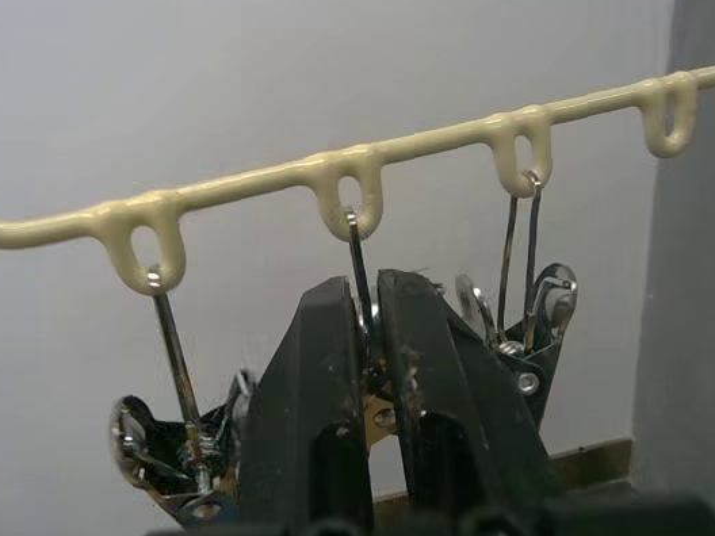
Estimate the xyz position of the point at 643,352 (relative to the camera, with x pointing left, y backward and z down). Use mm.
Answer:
(-456, -860, 134)

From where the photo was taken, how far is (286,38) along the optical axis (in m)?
0.658

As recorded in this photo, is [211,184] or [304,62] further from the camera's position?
[304,62]

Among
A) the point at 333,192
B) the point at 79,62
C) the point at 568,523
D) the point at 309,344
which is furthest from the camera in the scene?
the point at 79,62

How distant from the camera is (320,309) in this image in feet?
0.293

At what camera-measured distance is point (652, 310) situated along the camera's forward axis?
825mm

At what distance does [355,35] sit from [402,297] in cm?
65.5

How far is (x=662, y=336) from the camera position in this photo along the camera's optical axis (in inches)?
32.23

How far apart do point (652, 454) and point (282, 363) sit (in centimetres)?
100.1

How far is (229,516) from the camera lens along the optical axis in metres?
0.115

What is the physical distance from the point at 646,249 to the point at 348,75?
1.740 ft

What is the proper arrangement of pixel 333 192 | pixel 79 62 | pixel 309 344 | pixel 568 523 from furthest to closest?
pixel 79 62
pixel 333 192
pixel 309 344
pixel 568 523

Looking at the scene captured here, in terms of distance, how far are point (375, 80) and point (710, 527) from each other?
2.285 ft

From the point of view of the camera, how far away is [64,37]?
61.0 centimetres

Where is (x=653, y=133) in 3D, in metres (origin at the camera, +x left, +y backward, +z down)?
(-0.083, -0.151, -0.038)

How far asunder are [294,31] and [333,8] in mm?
56

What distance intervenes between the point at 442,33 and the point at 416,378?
699 mm

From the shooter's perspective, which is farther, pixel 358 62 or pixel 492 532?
pixel 358 62

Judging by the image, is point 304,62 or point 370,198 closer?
point 370,198

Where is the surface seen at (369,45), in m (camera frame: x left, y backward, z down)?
(-0.015, -0.677, -0.286)

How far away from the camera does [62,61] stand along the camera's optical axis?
2.030ft

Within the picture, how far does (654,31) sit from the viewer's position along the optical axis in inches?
28.25

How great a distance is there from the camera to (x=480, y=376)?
73 mm
